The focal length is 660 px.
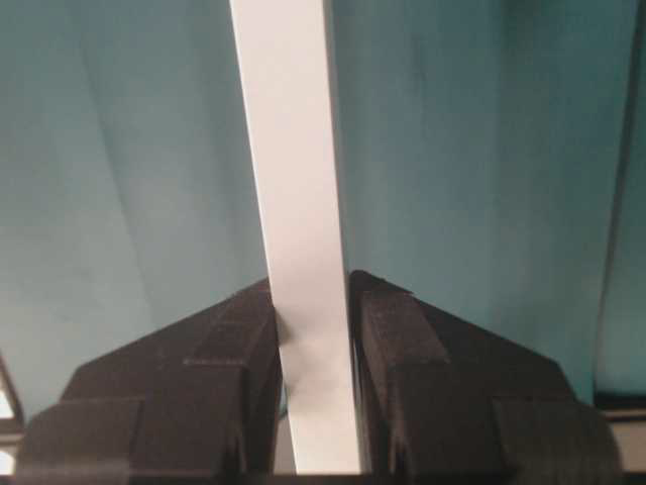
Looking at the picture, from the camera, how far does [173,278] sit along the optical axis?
1.585 feet

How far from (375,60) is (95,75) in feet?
0.581

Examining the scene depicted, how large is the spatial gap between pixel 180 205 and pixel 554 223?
25.4cm

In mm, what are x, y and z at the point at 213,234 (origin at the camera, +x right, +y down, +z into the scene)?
(-75, -12, 464)

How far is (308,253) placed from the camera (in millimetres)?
124

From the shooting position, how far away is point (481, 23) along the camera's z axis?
15.21 inches

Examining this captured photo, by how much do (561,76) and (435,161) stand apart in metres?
0.090

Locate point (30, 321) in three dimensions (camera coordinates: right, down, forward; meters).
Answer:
(-0.224, 0.054, 0.510)

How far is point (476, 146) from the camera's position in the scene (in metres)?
0.419

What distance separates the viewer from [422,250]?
45.5 cm

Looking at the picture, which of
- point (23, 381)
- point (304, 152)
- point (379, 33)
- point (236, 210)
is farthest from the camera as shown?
point (23, 381)

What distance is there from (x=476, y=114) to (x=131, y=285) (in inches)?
10.79

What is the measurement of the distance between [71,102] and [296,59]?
0.357 metres

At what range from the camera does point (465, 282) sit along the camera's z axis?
464mm

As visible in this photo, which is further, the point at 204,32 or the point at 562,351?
the point at 562,351

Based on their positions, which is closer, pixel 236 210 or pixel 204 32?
pixel 204 32

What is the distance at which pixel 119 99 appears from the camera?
42.2cm

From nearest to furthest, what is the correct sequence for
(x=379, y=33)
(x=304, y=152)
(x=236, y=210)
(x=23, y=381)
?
1. (x=304, y=152)
2. (x=379, y=33)
3. (x=236, y=210)
4. (x=23, y=381)

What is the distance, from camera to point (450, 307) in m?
0.475

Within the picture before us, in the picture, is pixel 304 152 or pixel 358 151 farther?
pixel 358 151

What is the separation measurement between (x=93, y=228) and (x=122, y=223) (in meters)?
0.023

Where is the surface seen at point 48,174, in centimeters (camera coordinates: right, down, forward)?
(-18.5, -5.3, 45.0)

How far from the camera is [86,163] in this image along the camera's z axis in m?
0.444
